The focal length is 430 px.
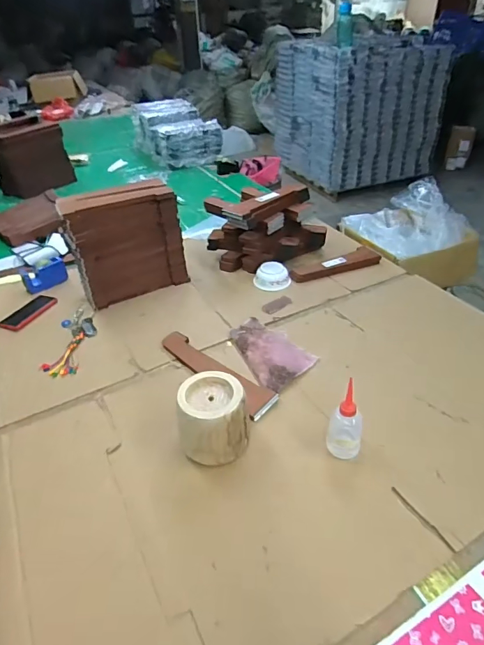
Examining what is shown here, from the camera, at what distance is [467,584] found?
2.125 ft

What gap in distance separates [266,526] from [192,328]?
578mm

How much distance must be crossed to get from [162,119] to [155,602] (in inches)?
92.98

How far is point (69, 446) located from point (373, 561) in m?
0.598

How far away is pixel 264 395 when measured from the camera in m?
0.941

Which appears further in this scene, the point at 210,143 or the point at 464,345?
the point at 210,143

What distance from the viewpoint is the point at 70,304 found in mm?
1292

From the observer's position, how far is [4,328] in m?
1.227

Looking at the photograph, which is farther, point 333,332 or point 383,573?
point 333,332

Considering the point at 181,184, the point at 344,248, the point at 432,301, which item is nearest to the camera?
the point at 432,301

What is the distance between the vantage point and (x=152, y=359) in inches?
42.35

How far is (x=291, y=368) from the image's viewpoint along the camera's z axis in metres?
1.015

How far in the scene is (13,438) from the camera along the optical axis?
2.925ft

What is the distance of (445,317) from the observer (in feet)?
3.909

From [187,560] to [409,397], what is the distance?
21.91 inches

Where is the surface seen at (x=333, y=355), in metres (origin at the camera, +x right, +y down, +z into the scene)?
(0.222, 0.081, 1.049)

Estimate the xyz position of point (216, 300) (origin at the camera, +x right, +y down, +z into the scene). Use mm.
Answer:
(-77, -66, 1293)

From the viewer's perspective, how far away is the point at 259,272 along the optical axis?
1.341 meters

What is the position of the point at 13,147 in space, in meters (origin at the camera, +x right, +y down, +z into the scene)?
(-1.082, -0.831, 2.037)

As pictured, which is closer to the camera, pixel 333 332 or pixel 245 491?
pixel 245 491

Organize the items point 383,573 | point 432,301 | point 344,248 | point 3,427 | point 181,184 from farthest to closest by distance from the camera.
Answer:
1. point 181,184
2. point 344,248
3. point 432,301
4. point 3,427
5. point 383,573

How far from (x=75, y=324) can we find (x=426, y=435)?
0.931m

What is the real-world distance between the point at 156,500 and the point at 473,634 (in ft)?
1.683
